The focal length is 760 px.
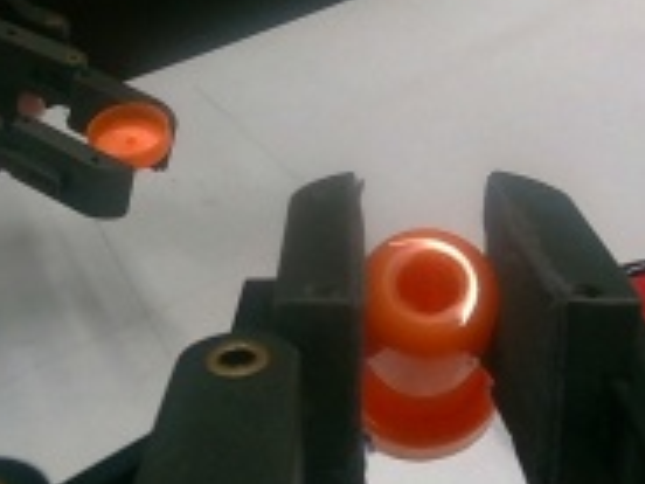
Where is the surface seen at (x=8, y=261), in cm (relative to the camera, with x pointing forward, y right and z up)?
(36.9, -14.8, -0.9)

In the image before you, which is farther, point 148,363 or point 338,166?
point 338,166

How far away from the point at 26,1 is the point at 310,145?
6.37 inches

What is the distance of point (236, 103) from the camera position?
0.457 meters

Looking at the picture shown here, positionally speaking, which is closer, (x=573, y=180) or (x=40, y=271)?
(x=573, y=180)

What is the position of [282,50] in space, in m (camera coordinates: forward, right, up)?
(0.508, -0.026, 0.129)

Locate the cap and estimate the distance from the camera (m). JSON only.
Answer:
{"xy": [127, 135], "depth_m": 0.255}

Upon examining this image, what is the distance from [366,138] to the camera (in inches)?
15.48

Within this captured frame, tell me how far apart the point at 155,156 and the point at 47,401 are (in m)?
0.104

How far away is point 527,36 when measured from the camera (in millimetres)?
450

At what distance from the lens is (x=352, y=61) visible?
473 millimetres

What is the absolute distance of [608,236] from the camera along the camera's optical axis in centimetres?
29.2

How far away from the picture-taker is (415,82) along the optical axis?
0.432m

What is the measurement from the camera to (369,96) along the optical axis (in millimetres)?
428

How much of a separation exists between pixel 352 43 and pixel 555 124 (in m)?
0.174

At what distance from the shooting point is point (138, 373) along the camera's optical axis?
28.9 centimetres

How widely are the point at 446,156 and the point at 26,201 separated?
0.222 meters

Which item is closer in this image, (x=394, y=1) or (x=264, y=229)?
(x=264, y=229)
